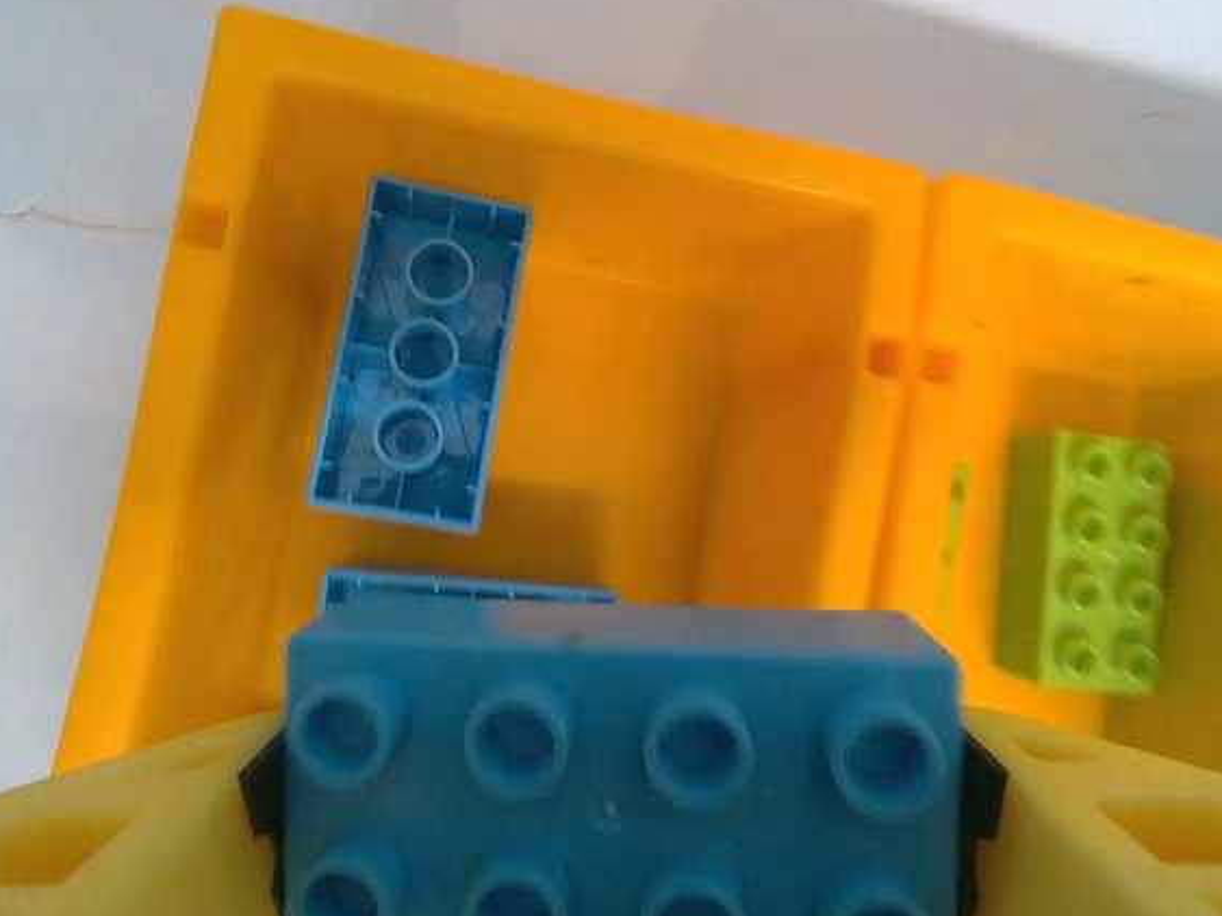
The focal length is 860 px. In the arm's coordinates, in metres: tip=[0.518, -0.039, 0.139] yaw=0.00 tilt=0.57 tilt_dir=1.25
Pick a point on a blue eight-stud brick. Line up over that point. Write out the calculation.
Blue eight-stud brick: pixel (626, 773)
Spot straight below the gripper: (618, 752)
Error right in the picture ≈ -0.002 m
Error up in the picture ≈ 0.003 m
Picture right, in the arm's axes = (cos(yaw), sin(yaw)) = (cos(0.00), sin(0.00)) = (1.000, 0.000)
Picture up, in the arm's axes = (-sin(yaw), cos(yaw)) = (0.000, 1.000)
Move = error right · picture right + error up · picture up = -0.002 · (1.000, 0.000) + 0.003 · (0.000, 1.000) = (-0.002, 0.003) m
Goal = tip + move = (0.518, -0.039) + (-0.002, 0.003) = (0.516, -0.036) m
Length of the move = √((-0.002)² + 0.003²) = 0.004 m
Lined up before moving (within 0.02 m)? 0.004 < 0.02, so yes
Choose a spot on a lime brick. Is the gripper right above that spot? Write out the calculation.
Lime brick: pixel (1088, 561)
Spot straight below the gripper: (618, 752)
Error right in the picture ≈ 0.138 m
Error up in the picture ≈ 0.012 m
Picture right, in the arm's axes = (cos(yaw), sin(yaw)) = (cos(0.00), sin(0.00)) = (1.000, 0.000)
Picture up, in the arm's axes = (-sin(yaw), cos(yaw)) = (0.000, 1.000)
Move = error right · picture right + error up · picture up = 0.138 · (1.000, 0.000) + 0.012 · (0.000, 1.000) = (0.138, 0.012) m
Goal = tip + move = (0.518, -0.039) + (0.138, 0.012) = (0.656, -0.027) m
Length of the move = √(0.138² + 0.012²) = 0.139 m
Lined up (within 0.02 m)? 0.139 ≥ 0.02, so no
